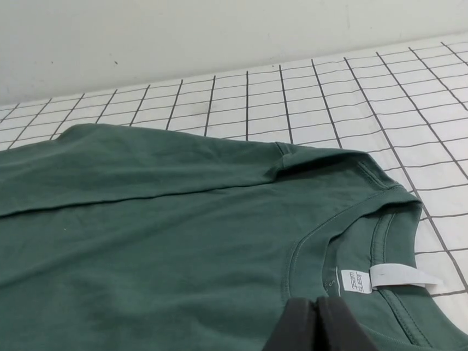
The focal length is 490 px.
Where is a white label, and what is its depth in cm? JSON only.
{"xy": [356, 279], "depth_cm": 31.8}
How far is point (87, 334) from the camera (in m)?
0.311
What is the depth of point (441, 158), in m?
0.432
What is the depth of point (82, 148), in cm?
47.3
